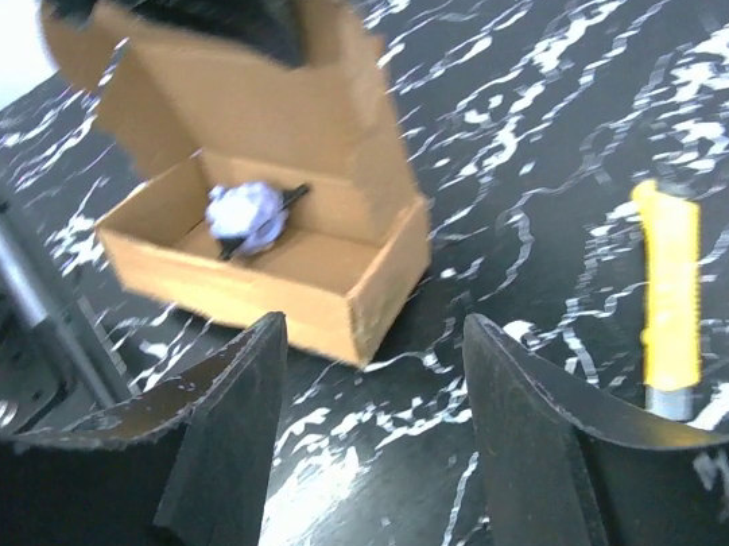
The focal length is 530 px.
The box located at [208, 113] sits 0.237 metres from the gripper's fingertips.
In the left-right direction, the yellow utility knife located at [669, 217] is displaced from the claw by 0.172 metres to the right.
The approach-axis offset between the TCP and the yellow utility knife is 0.134 metres.
